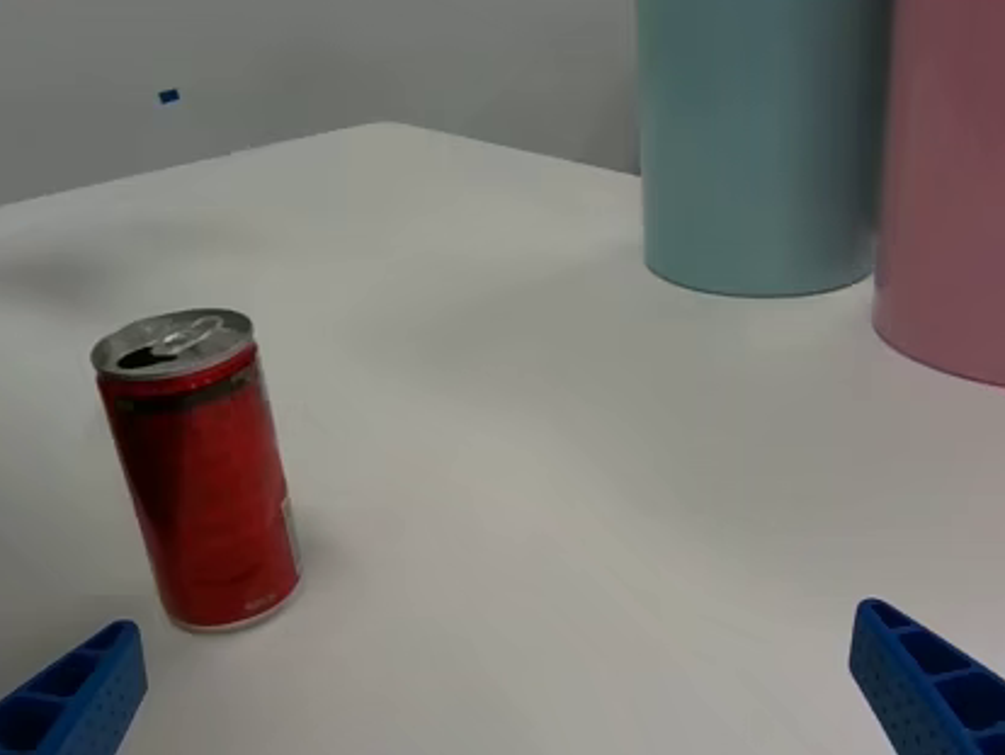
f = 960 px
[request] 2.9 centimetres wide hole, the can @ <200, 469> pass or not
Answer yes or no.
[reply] No.
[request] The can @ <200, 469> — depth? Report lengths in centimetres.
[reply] 30.5 centimetres.
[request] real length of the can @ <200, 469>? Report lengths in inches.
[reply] 4.3 inches.
